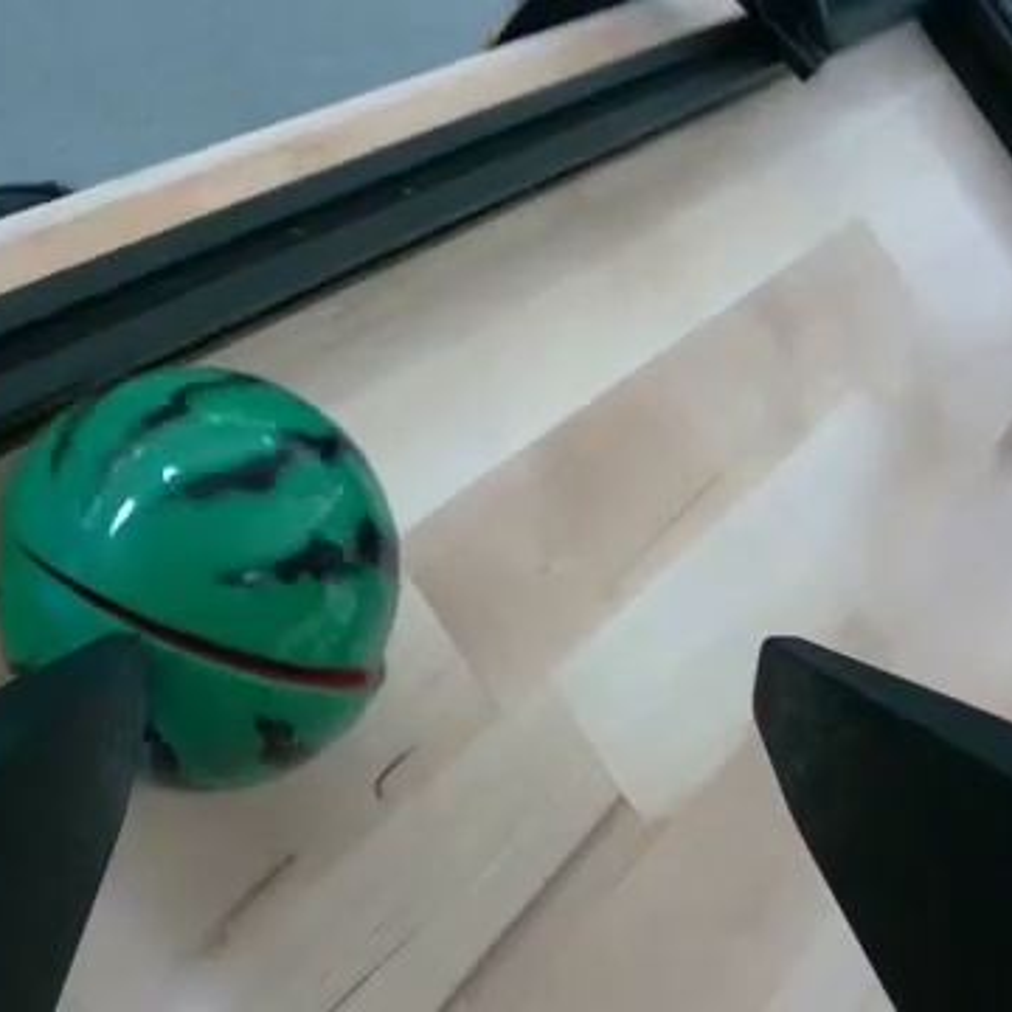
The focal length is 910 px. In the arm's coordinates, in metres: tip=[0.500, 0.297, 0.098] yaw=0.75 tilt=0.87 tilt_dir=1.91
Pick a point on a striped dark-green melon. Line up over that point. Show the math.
Striped dark-green melon: pixel (203, 574)
Going straight down, the gripper lands at: (363, 716)
Gap right in the picture ≈ -0.028 m
Gap up in the picture ≈ 0.012 m
Picture right, in the arm's axes = (cos(yaw), sin(yaw)) = (cos(0.75), sin(0.75)) = (0.732, 0.682)
Picture up, in the arm's axes = (-sin(yaw), cos(yaw)) = (-0.682, 0.732)
Move = gap right × picture right + gap up × picture up = -0.028 × (0.732, 0.682) + 0.012 × (-0.682, 0.732) = (-0.029, -0.010) m
Target = tip + move = (0.500, 0.297) + (-0.029, -0.010) = (0.471, 0.287) m
Length of the move = √((-0.029)² + (-0.010)²) = 0.031 m
Already lined up (within 0.02 m)? 0.031 ≥ 0.02, so no
